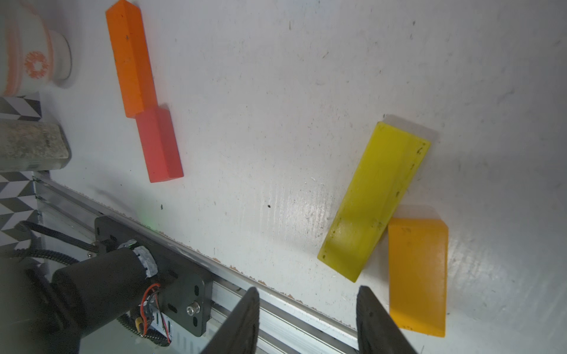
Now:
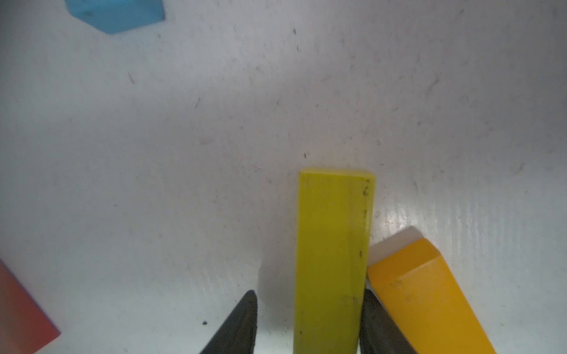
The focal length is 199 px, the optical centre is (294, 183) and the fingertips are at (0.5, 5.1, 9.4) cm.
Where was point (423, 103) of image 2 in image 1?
[492, 106]
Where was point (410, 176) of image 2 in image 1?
[458, 158]
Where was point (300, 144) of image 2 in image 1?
[384, 106]
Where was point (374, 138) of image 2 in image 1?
[441, 120]
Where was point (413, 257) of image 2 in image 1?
[426, 223]
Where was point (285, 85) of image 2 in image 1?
[390, 60]
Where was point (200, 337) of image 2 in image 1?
[262, 215]
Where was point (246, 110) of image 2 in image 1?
[355, 70]
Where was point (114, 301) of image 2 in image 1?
[221, 168]
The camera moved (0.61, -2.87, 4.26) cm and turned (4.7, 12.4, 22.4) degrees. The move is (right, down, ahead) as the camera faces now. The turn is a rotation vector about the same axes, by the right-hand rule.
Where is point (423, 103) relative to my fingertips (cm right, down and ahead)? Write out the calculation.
Match in image 1: (492, 106)
Lens distortion: small
Corrected for the turn = (492, 106) rotated by (-4.7, -12.4, -22.4) degrees = (385, 84)
Shift in x = 385 − 423 = -38 px
Pixels from centre = 385 − 294 = 91 px
Depth = (focal length × move right − pixels from centre × move ahead) ÷ shift = (199 × 0.61 − 91 × 4.26) ÷ (-38) = (121.39 − 387.66) ÷ (-38) = -266.27 ÷ (-38) = 7.0 cm
Right of the camera ≈ 4.6 cm
Down from the camera ≈ -2.6 cm
From the fingertips = (right, down, depth) − fingertips = (4.6, -2.6, 7.0) − (0.5, 5.1, 9.4) = (4.1, -7.7, -2.4) cm
Would the fingertips close on that exact spot? no
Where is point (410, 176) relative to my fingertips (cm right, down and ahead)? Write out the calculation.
Match in image 1: (458, 158)
Lens distortion: small
Corrected for the turn = (458, 158) rotated by (-4.7, -12.4, -22.4) degrees = (380, 132)
Shift in y = 132 − 176 = -44 px
Pixels from centre = 132 − 183 = -51 px
Depth = (focal length × move down − pixels from centre × move ahead) ÷ shift = (199 × (-2.87) − (-51) × 4.26) ÷ (-44) = (-571.13 − (-217.26)) ÷ (-44) = -353.87 ÷ (-44) = 8.0 cm
Right of the camera = (x − centre x) × depth ÷ focal length = (410 − 294) × 8.0 ÷ 199 = 4.7 cm
Down from the camera = (y − centre y) × depth ÷ focal length = (176 − 183) × 8.0 ÷ 199 = -0.3 cm
From the fingertips = (right, down, depth) − fingertips = (4.7, -0.3, 8.0) − (0.5, 5.1, 9.4) = (4.2, -5.4, -1.4) cm
Would the fingertips close on that exact spot? no
